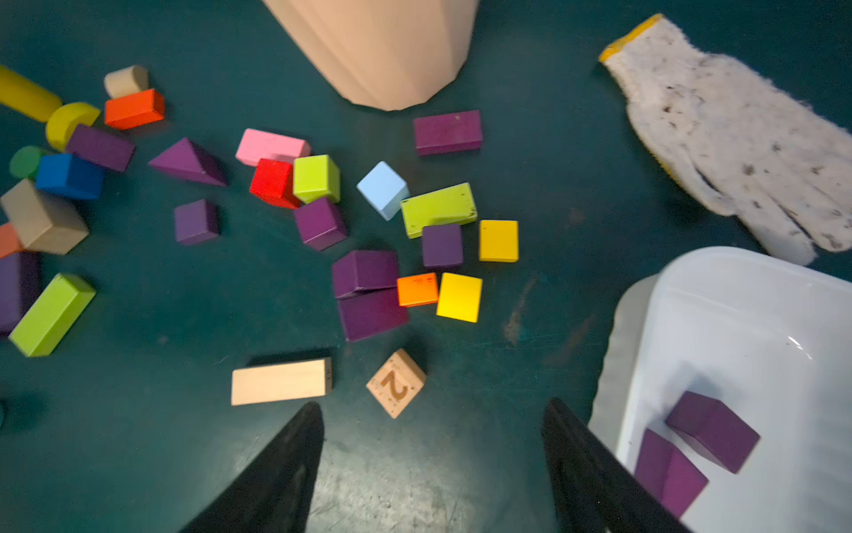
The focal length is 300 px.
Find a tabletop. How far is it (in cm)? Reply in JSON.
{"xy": [553, 184], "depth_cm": 26.7}
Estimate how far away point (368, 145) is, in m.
0.287
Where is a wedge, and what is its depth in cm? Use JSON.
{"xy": [186, 164], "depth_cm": 26.5}
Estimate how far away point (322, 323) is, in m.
0.256
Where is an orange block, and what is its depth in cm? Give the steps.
Position in the image: (416, 289)
Opposite edges: (398, 293), (438, 287)
Apparent span = sqrt((438 - 398)^2 + (293 - 287)^2) = 40 px
True span: about 3.0 cm
Distance from the camera = focal length * true span / apparent span = 300 * 3.0 / 40 = 22.5 cm
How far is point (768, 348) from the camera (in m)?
0.224
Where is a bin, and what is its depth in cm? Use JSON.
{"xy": [759, 324], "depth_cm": 22.5}
